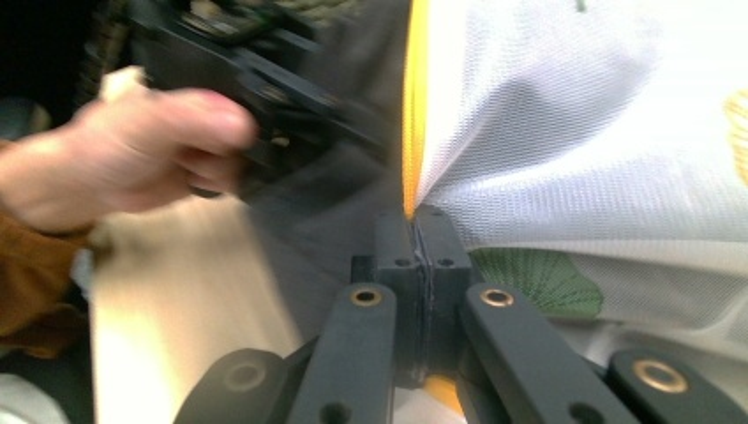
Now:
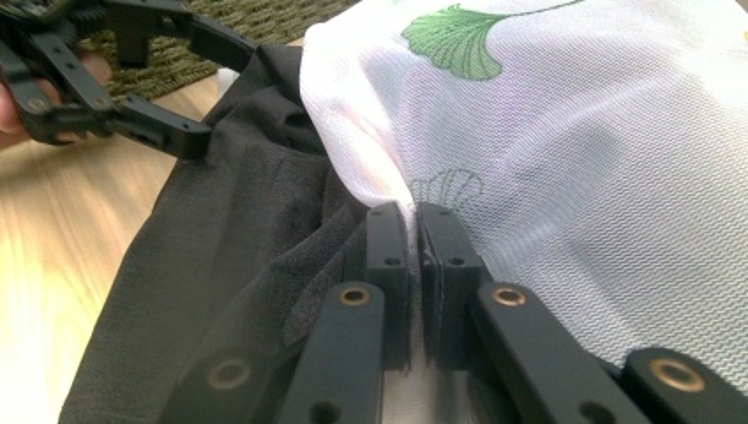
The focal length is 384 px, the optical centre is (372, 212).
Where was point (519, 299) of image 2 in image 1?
on the gripper
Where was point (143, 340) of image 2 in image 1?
hidden
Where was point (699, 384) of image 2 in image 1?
on the gripper
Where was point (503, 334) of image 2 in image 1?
on the gripper
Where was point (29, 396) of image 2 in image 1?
hidden
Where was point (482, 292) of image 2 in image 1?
on the gripper
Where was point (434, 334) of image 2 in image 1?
on the gripper
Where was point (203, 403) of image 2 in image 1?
on the gripper
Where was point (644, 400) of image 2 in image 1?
on the gripper
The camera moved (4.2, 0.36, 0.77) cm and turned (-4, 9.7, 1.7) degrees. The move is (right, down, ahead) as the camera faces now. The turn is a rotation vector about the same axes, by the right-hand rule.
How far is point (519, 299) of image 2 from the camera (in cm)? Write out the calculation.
Same point in image 1: it moves with the camera, so can't triangulate
Depth by eye ≈ 6.8 cm
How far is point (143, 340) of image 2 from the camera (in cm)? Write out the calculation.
Same point in image 1: hidden, so can't triangulate
Depth by eye ≈ 15.9 cm
